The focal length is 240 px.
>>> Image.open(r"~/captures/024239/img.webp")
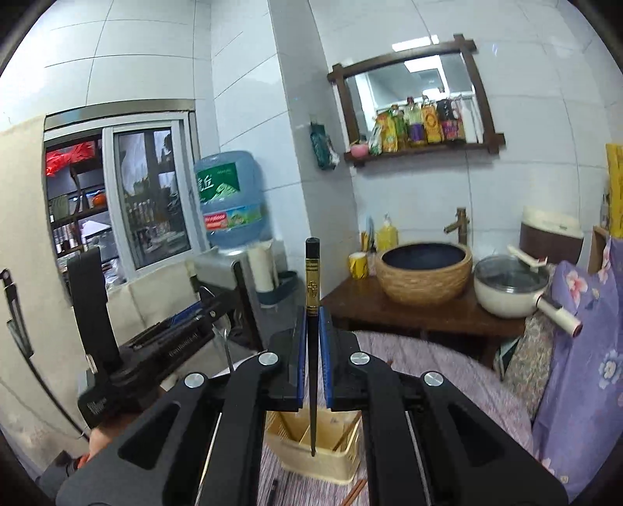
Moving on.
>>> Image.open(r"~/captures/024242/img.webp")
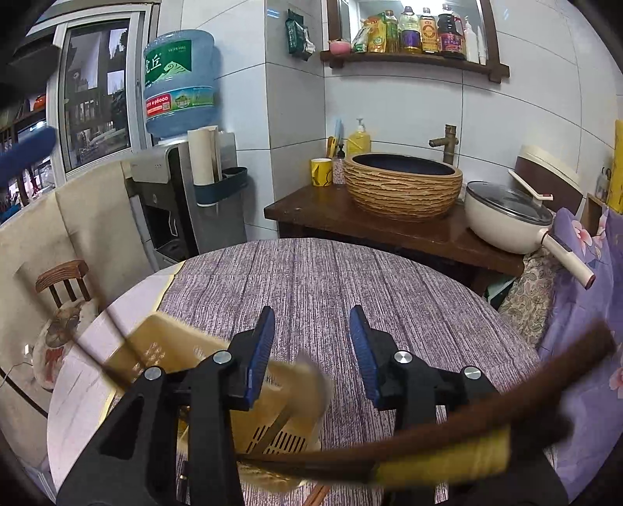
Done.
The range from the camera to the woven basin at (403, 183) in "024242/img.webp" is 54.3cm.
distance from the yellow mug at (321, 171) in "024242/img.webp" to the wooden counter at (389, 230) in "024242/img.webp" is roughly 44.5cm
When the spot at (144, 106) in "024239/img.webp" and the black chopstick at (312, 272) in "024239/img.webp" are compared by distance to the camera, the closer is the black chopstick at (312, 272) in "024239/img.webp".
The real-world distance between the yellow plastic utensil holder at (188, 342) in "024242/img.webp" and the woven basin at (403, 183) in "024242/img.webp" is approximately 55.5cm.
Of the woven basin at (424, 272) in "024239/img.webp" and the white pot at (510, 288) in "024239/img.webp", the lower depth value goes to the white pot.
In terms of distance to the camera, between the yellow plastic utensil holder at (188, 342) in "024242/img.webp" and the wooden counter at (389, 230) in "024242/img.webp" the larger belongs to the wooden counter.
